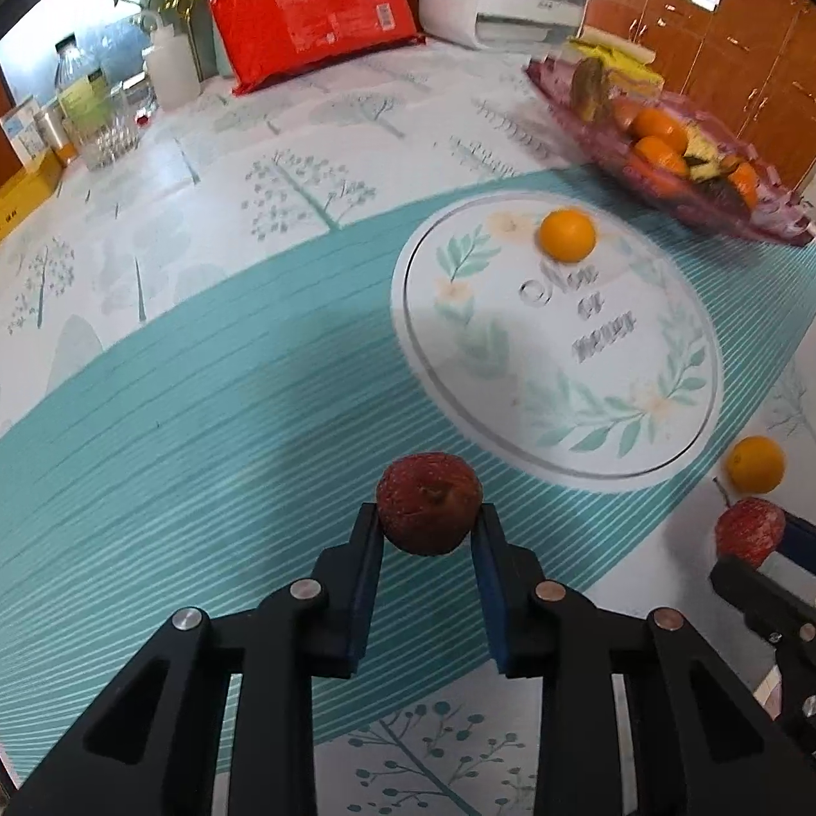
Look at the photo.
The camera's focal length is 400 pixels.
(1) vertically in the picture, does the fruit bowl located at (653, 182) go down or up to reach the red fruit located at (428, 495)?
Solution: down
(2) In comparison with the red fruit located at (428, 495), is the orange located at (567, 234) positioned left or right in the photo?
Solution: right
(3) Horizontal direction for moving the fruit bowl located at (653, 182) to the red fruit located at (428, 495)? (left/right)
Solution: left
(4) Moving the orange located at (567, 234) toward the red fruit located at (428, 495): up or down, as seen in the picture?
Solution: down
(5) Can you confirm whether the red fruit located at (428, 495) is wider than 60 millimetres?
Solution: no
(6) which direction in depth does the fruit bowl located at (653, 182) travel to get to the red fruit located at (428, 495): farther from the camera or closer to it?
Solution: closer
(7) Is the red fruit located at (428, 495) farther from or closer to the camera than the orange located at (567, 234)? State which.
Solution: closer
